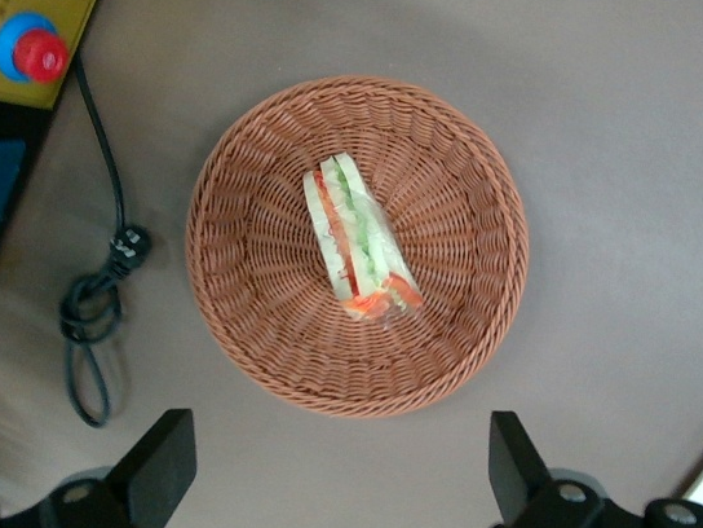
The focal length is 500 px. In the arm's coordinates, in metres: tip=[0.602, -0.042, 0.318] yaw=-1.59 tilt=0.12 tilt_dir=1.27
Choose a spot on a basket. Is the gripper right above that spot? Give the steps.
Basket: pixel (471, 326)
Spot straight below the gripper: (400, 287)
Error right in the picture ≈ 0.058 m
Error up in the picture ≈ -0.047 m
Picture right, in the arm's axes = (cos(yaw), sin(yaw)) = (cos(-1.59), sin(-1.59)) = (-0.019, -1.000)
Picture up, in the arm's axes = (-sin(yaw), cos(yaw)) = (1.000, -0.019)
Move = error right · picture right + error up · picture up = 0.058 · (-0.019, -1.000) + (-0.047) · (1.000, -0.019) = (-0.048, -0.057) m
New position = tip + move = (0.602, -0.042) + (-0.048, -0.057) = (0.554, -0.099) m
Length of the move = √((-0.048)² + (-0.057)²) = 0.075 m
Lined up (within 0.02 m)? 0.075 ≥ 0.02, so no
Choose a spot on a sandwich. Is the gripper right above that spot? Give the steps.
Sandwich: pixel (358, 241)
Spot straight below the gripper: (400, 287)
Error right in the picture ≈ -0.030 m
Error up in the picture ≈ 0.035 m
Picture right, in the arm's axes = (cos(yaw), sin(yaw)) = (cos(-1.59), sin(-1.59)) = (-0.019, -1.000)
Picture up, in the arm's axes = (-sin(yaw), cos(yaw)) = (1.000, -0.019)
Move = error right · picture right + error up · picture up = -0.030 · (-0.019, -1.000) + 0.035 · (1.000, -0.019) = (0.036, 0.029) m
New position = tip + move = (0.602, -0.042) + (0.036, 0.029) = (0.638, -0.013) m
Length of the move = √(0.036² + 0.029²) = 0.046 m
Lined up (within 0.02 m)? 0.046 ≥ 0.02, so no
